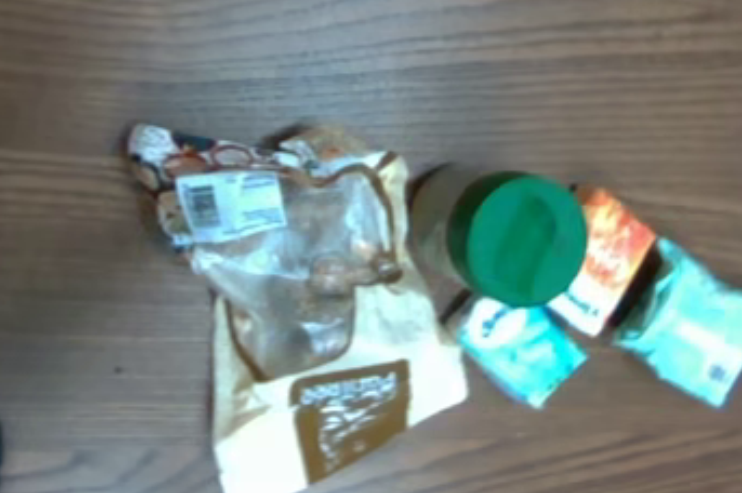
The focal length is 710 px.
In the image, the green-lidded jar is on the right.
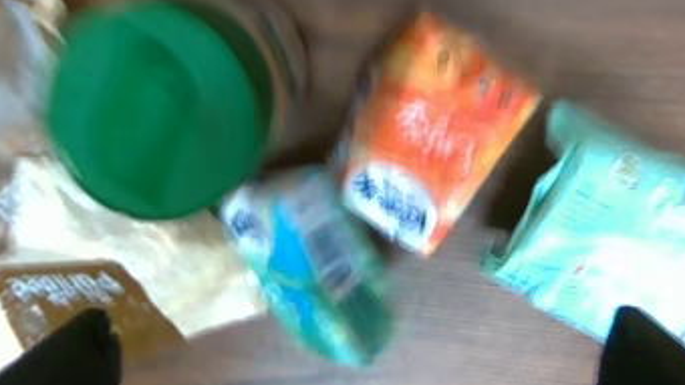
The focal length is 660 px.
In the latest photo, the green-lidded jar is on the left.
